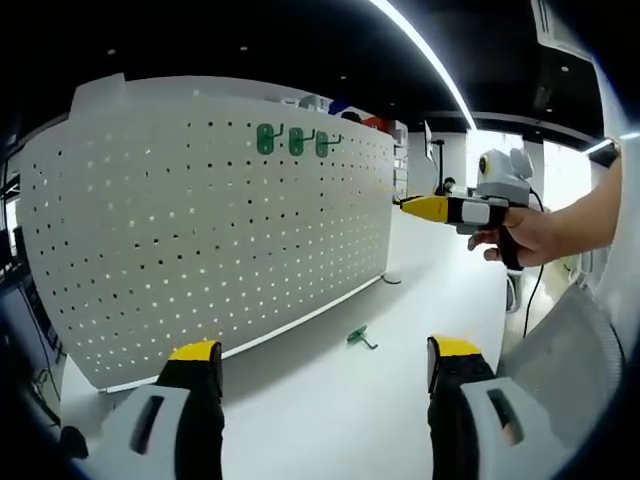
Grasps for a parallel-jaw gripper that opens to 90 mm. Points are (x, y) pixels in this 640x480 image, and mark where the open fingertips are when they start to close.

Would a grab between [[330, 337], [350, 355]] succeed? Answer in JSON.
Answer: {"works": false, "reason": "misses"}

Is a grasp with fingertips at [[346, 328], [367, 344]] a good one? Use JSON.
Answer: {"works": true}

